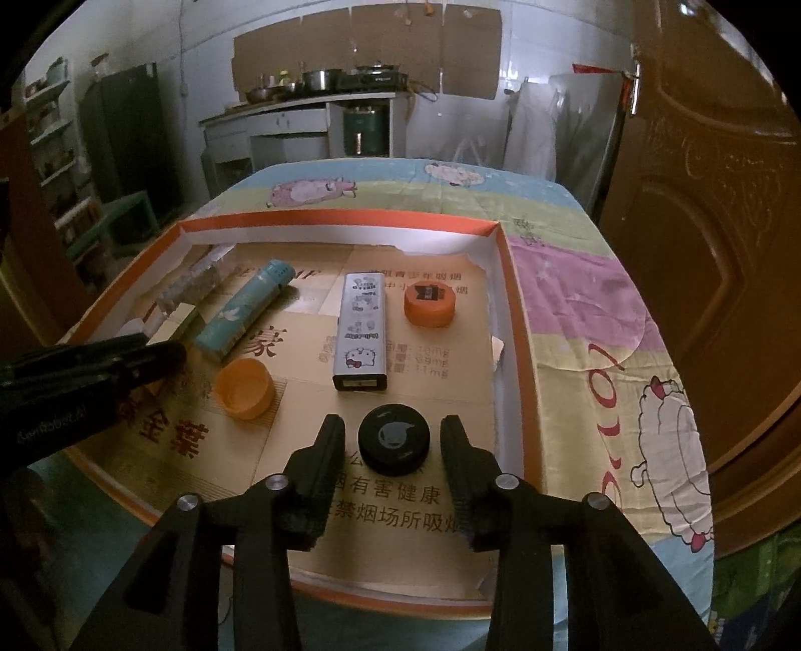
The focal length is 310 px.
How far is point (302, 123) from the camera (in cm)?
125.5
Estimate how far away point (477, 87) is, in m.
1.327
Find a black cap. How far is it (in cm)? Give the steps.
Position in the image: (393, 434)
Opposite edges: (358, 439), (429, 439)
Apparent span = 429 - 358 = 71 px
True span ≈ 2.9 cm
Distance from the camera = focal length × true span / apparent span = 310 × 2.9 / 71 = 12.7 cm
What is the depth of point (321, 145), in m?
1.551
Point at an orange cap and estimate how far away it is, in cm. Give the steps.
Position in the image: (429, 301)
Opposite edges: (404, 303), (454, 303)
Apparent span = 454 - 404 = 50 px
True span ≈ 2.8 cm
Distance from the camera = focal length × true span / apparent span = 310 × 2.8 / 50 = 17.4 cm
